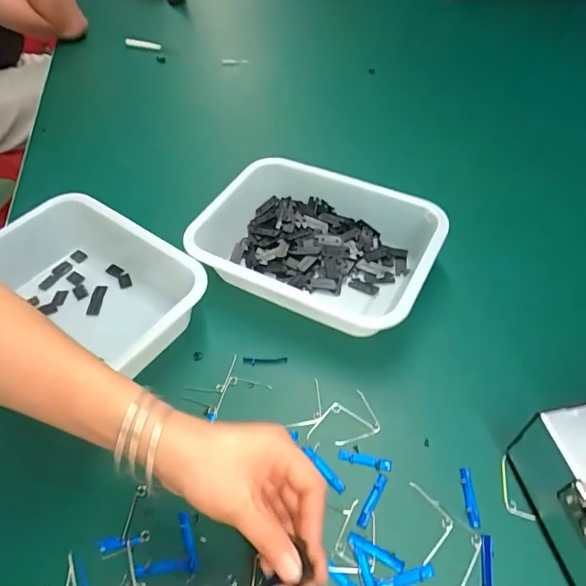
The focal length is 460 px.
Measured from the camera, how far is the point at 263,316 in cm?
49.0

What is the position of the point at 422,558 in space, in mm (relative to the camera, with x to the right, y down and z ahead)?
(97, 199, 342)

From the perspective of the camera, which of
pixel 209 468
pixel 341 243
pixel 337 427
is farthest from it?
pixel 341 243

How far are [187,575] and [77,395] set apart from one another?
165mm

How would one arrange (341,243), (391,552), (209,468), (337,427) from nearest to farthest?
(209,468) → (391,552) → (337,427) → (341,243)

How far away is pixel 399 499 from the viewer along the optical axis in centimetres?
36.8

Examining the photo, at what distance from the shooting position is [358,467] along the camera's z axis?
387 mm

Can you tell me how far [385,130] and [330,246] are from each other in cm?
64.7

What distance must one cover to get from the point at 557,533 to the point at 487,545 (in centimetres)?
5.2

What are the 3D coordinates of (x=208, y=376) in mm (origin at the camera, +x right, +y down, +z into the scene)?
(-84, 83, 451)

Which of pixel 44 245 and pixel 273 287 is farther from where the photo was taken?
pixel 44 245

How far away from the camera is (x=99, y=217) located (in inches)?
21.03

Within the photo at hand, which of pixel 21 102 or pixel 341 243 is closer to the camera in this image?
pixel 341 243

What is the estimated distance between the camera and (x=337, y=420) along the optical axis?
414 mm

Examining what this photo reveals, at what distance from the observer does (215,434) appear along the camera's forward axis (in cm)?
29.6

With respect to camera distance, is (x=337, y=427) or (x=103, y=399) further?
(x=337, y=427)

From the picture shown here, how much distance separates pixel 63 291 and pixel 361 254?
0.349m

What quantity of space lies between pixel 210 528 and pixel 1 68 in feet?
4.493

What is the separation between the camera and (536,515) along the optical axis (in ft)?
1.180

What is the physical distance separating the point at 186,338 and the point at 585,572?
385 mm

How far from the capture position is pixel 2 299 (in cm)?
31.7

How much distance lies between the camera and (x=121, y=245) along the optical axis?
1.784 feet

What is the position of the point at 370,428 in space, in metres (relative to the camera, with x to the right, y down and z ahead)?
(0.069, 0.121, 0.406)
